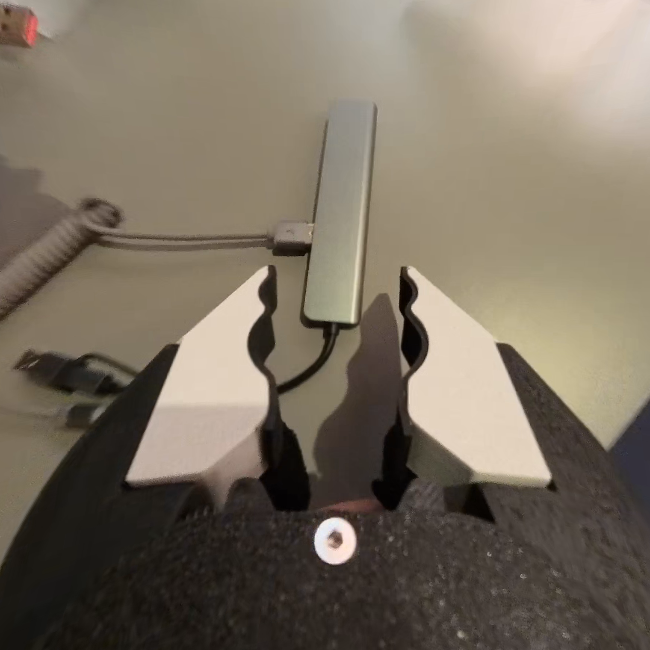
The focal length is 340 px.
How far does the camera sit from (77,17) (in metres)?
0.275

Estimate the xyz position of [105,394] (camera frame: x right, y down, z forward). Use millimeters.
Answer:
(-109, 35, 181)

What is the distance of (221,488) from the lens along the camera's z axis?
0.068 m

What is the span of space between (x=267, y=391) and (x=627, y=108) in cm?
24.9

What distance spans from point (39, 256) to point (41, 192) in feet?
0.203

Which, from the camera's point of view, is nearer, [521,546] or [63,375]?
[521,546]

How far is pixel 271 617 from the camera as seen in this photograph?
0.149 feet

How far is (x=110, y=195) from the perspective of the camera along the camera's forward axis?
0.220 meters

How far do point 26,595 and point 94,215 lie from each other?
7.91 inches

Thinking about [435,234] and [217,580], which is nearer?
[217,580]

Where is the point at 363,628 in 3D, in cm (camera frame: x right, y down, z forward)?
(0.5, 3.7, 4.4)

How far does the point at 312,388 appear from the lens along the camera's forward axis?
16.8 centimetres

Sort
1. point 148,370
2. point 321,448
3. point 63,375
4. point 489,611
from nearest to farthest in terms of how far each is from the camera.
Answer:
1. point 489,611
2. point 148,370
3. point 321,448
4. point 63,375

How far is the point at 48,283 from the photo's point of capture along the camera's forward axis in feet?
0.684

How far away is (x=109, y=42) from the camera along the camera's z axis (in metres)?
0.261

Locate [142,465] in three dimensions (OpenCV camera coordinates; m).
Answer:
(-0.033, 0.026, 0.067)

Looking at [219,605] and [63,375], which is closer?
[219,605]

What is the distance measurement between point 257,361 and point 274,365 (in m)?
0.079

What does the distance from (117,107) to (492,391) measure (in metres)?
0.296

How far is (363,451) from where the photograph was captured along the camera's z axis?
0.157 meters

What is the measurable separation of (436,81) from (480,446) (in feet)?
0.747

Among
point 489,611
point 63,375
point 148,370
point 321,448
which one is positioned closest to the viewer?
point 489,611

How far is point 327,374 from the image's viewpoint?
0.169 m
